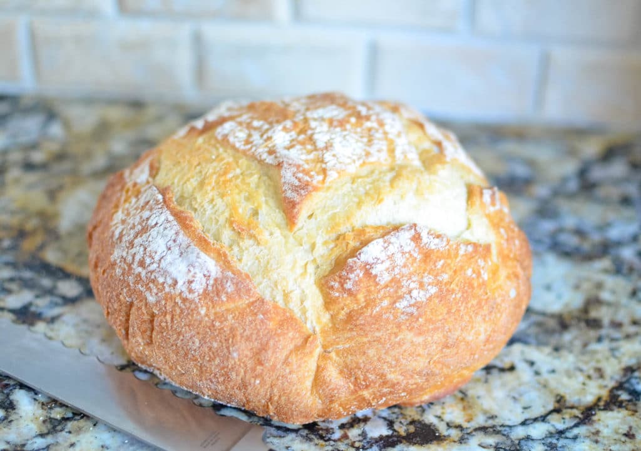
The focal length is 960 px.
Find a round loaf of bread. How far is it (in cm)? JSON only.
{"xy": [309, 257], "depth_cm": 46.3}
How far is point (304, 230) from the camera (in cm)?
46.8
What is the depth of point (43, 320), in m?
0.53
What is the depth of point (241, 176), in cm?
48.7
